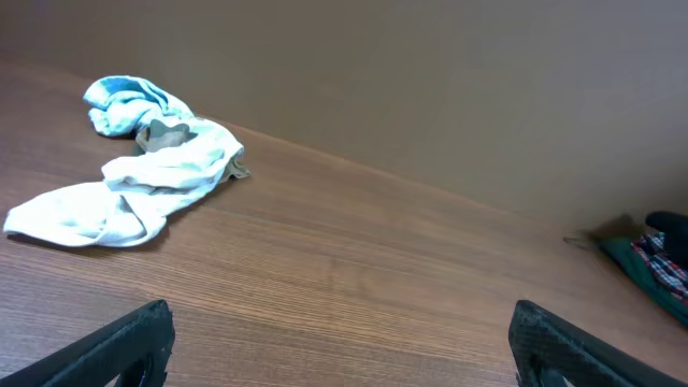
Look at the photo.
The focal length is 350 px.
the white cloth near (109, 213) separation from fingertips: 28.7 centimetres.
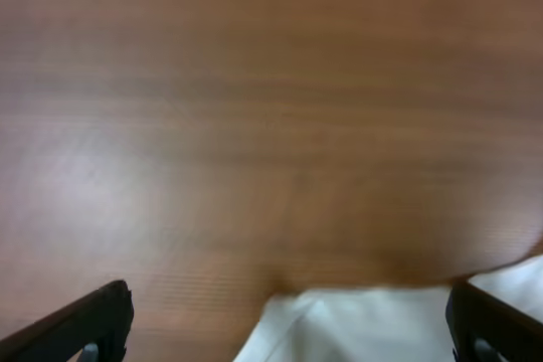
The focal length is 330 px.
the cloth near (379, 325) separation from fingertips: 12.3 centimetres.
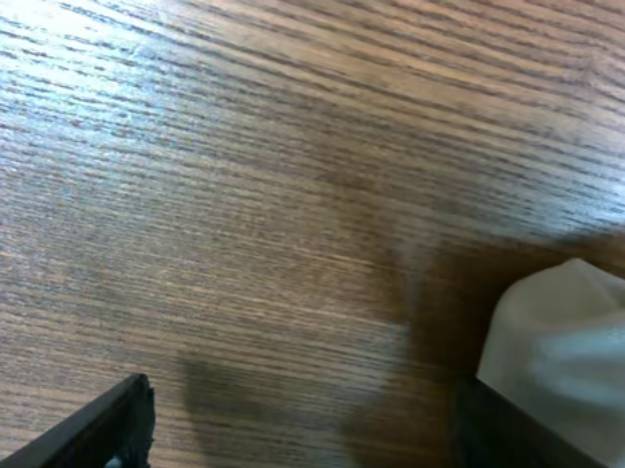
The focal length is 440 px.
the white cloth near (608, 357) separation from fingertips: 8.3 centimetres.
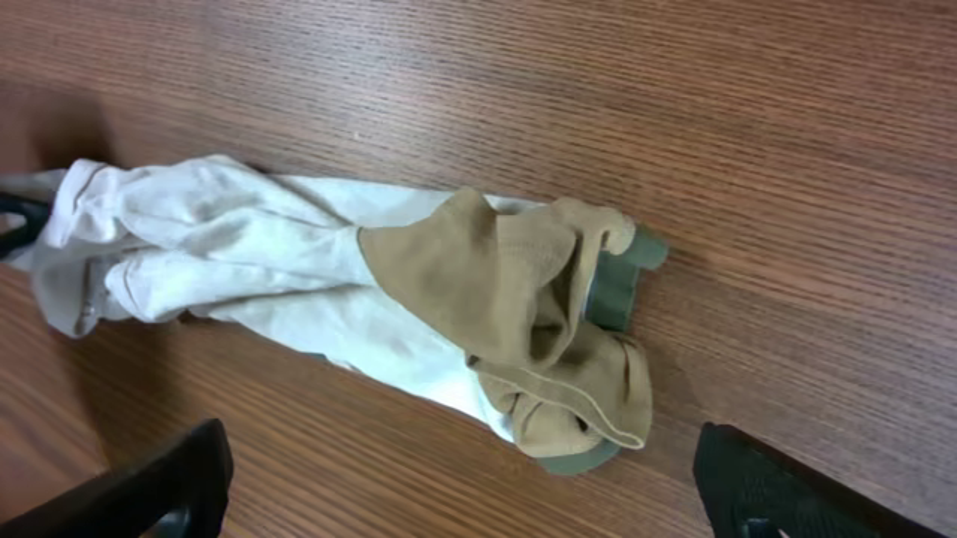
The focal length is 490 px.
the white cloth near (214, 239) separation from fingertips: 19.4 centimetres.
